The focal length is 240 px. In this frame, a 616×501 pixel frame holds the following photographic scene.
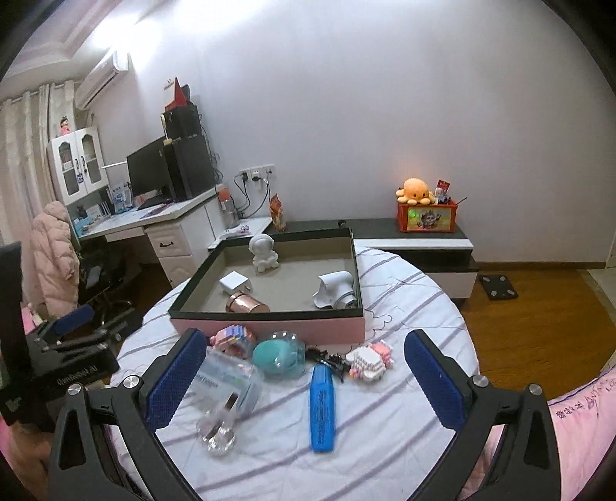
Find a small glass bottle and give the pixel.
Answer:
[220,428]

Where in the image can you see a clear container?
[227,382]

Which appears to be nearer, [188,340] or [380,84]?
[188,340]

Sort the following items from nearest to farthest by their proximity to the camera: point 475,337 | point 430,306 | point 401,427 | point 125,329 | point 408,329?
point 125,329 < point 401,427 < point 408,329 < point 430,306 < point 475,337

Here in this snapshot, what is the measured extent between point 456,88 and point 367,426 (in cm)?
156.6

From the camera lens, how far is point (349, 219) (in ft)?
4.742

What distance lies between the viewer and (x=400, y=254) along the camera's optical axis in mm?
1116

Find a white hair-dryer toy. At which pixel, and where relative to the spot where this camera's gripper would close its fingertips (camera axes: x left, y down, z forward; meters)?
[336,293], offset (-0.044, 0.003, 0.193)

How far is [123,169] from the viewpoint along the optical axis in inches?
64.24

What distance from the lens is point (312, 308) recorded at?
0.358 metres

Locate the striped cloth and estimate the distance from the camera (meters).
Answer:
(400,439), 0.168 meters

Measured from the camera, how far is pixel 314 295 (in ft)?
1.182

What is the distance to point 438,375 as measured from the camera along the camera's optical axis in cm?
7.1

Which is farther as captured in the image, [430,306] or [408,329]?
[430,306]

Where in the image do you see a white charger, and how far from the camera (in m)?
[235, 284], 0.401 m

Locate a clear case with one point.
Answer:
(280, 353)

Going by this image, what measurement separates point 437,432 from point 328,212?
1393mm

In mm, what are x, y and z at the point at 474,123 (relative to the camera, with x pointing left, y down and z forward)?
(-1006, -827, 935)

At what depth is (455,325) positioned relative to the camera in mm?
275

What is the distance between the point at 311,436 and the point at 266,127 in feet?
4.840

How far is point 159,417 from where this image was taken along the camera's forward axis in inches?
2.29

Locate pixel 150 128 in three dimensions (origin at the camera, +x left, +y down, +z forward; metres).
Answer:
(1.209, -1.077, 1.366)

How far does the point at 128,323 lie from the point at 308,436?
0.643 ft
